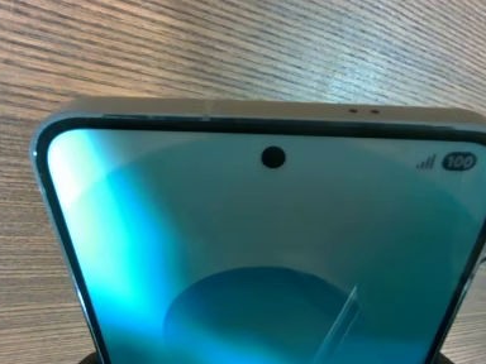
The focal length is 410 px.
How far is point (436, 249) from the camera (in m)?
0.07
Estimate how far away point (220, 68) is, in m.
0.14
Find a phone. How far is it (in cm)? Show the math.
Location: (276, 225)
Edges: (72, 276), (471, 276)
Apparent span = 471 - 72 = 399 px
Real span ~ 6.9 cm
Depth = focal length * real span / apparent span = 410 * 6.9 / 399 = 7.1 cm
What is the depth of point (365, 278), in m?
0.07
